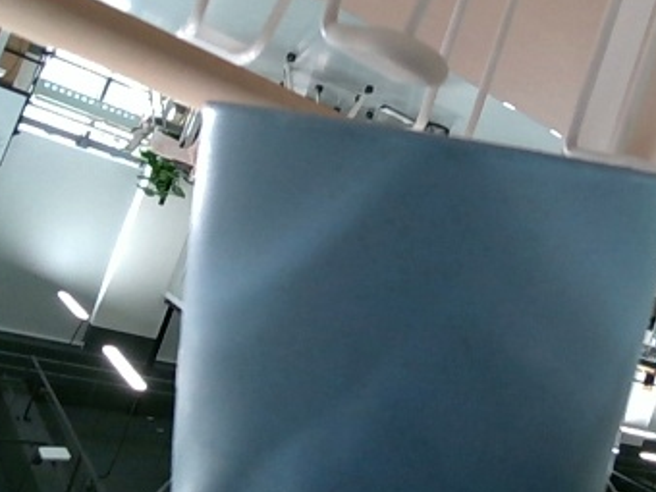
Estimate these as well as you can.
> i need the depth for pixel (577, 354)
9.6 centimetres
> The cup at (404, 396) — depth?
9.5 centimetres
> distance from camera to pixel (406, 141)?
8.5 centimetres
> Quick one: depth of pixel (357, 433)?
9.7 centimetres
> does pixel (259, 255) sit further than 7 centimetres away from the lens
Yes
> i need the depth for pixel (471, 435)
9.7 centimetres
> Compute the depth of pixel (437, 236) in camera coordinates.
8.8 centimetres
